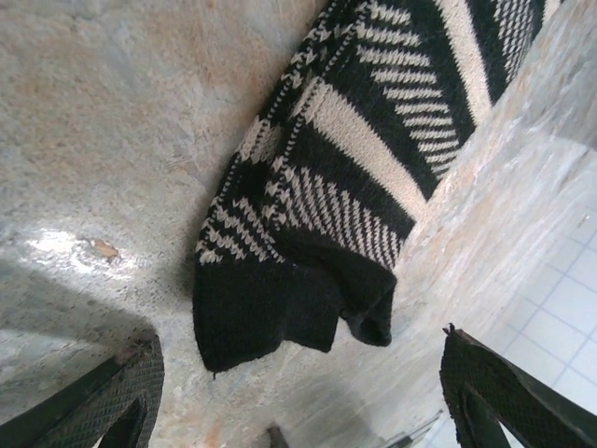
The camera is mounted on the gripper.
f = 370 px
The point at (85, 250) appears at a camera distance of 7 cm.
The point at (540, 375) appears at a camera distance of 67 cm.
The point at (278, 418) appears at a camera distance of 18 cm.
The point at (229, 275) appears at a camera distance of 9 cm.
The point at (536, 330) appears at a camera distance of 69 cm.
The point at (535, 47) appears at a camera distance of 16 cm.
